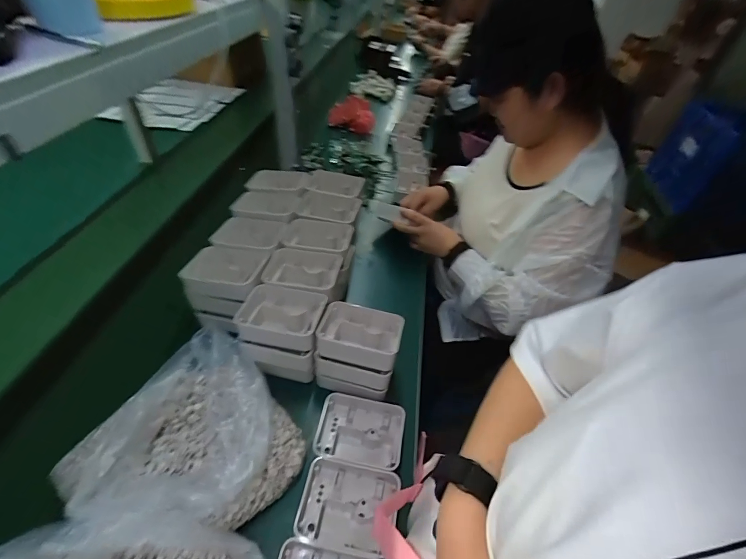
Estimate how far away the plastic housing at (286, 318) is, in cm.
58.5
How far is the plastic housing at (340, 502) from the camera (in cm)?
48.1
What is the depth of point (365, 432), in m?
0.53
